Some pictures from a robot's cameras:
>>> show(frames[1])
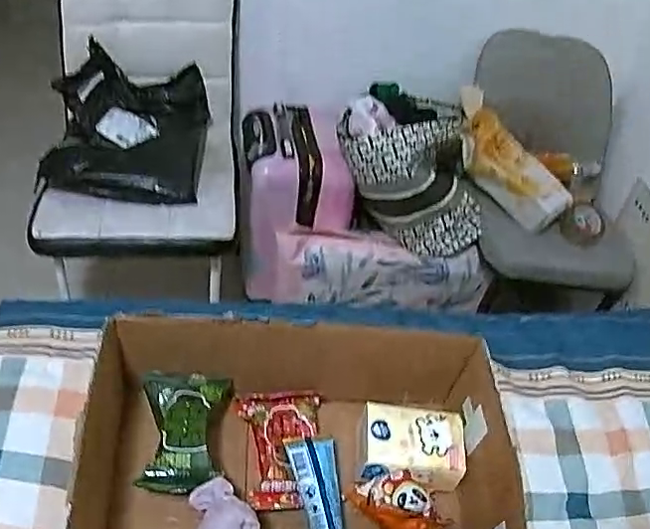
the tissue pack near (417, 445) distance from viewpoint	0.52 m
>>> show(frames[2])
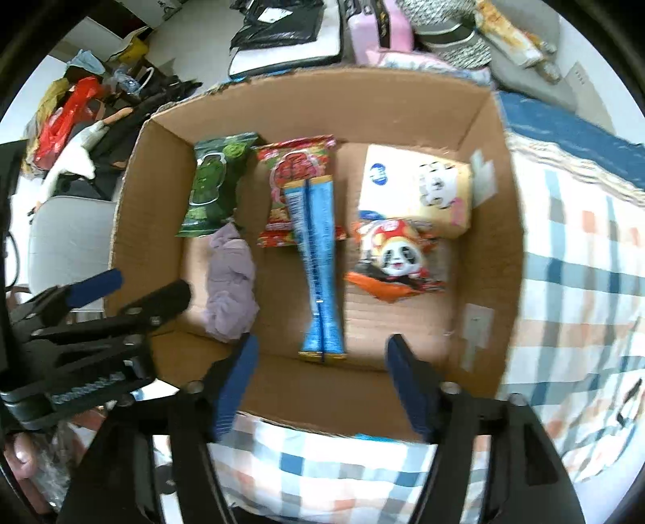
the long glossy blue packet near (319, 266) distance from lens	0.21 m
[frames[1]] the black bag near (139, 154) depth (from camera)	1.27 m
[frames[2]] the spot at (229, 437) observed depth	0.27 m
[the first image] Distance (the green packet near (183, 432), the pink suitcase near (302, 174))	0.89 m
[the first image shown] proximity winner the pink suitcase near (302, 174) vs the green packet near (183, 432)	The green packet
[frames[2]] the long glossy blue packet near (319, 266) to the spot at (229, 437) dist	0.27 m
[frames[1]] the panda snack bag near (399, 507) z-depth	0.47 m
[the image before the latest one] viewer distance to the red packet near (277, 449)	0.52 m
